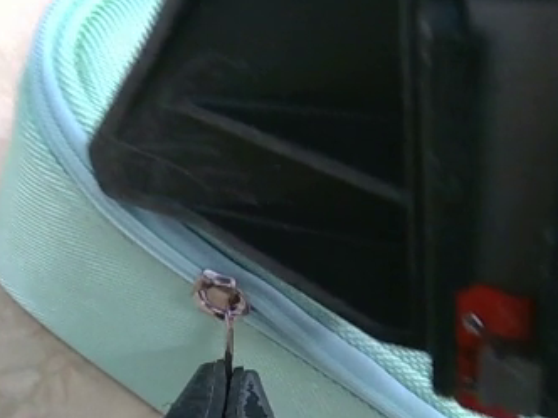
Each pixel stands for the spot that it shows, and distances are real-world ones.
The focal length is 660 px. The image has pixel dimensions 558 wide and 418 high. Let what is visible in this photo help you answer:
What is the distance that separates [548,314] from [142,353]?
13.7 cm

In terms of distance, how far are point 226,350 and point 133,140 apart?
5.6 centimetres

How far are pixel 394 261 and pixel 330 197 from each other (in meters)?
0.014

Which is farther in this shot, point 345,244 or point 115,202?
point 115,202

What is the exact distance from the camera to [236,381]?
0.130m

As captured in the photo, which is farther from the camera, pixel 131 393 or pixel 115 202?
pixel 131 393

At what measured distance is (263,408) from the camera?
0.371 feet

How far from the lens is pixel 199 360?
0.558ft

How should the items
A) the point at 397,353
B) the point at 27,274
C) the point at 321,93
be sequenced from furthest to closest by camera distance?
the point at 27,274 > the point at 397,353 > the point at 321,93

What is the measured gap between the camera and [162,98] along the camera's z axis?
0.110 m

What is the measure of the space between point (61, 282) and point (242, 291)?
6.2cm

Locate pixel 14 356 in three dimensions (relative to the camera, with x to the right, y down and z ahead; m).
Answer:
(-0.081, 0.045, 0.195)

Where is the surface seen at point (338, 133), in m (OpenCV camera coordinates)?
(0.008, -0.010, 0.090)

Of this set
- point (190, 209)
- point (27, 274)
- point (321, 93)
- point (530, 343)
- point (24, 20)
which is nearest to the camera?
point (530, 343)

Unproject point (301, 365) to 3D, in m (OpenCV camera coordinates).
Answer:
(0.005, 0.036, 0.147)

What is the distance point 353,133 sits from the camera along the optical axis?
0.089m

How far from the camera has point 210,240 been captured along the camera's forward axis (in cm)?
14.0

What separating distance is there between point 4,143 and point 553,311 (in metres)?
0.210

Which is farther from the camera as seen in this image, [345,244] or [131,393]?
[131,393]

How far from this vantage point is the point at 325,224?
4.11 inches

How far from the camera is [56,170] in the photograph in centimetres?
14.8

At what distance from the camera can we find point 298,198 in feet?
0.344
